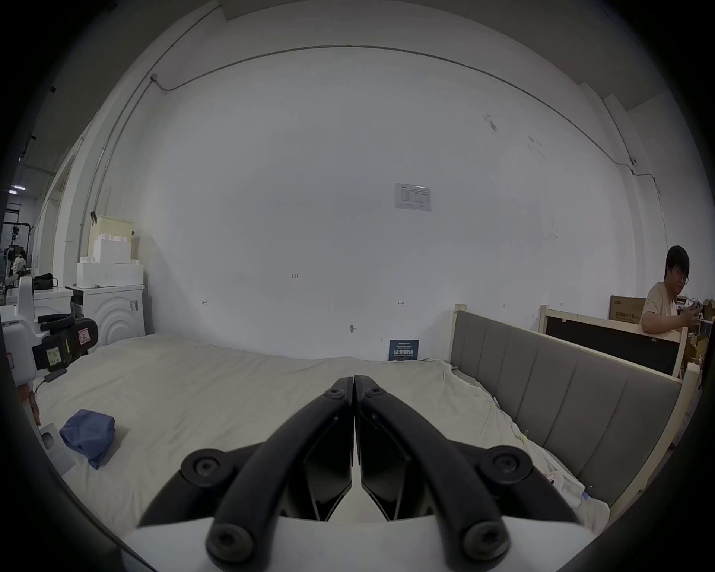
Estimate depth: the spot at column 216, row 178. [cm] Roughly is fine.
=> approximately 113cm
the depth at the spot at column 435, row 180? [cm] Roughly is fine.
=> approximately 117cm
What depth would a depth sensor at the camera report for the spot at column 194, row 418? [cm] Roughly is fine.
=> approximately 44cm
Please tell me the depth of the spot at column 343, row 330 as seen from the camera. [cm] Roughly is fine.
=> approximately 118cm
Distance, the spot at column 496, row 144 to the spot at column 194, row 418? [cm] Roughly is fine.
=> approximately 231cm
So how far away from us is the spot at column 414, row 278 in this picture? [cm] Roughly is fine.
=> approximately 118cm
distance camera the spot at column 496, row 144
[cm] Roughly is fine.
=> approximately 116cm
